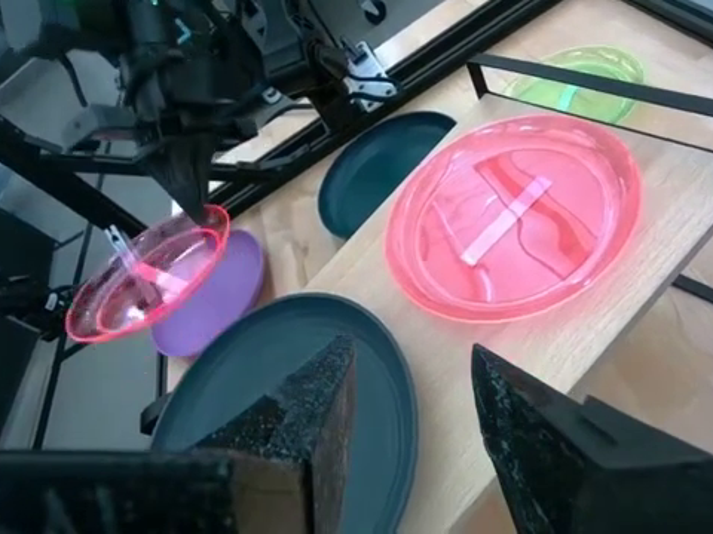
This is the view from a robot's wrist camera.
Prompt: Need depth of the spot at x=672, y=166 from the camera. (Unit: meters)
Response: around 0.270 meters

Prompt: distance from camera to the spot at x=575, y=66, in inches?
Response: around 21.6 inches

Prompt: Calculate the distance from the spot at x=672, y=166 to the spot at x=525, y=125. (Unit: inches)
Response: around 3.7 inches

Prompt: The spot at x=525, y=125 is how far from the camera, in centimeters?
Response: around 32.7 centimeters

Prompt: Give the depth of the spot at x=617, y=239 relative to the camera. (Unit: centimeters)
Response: around 25.8 centimeters

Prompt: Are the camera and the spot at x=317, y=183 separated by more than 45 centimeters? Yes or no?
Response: yes

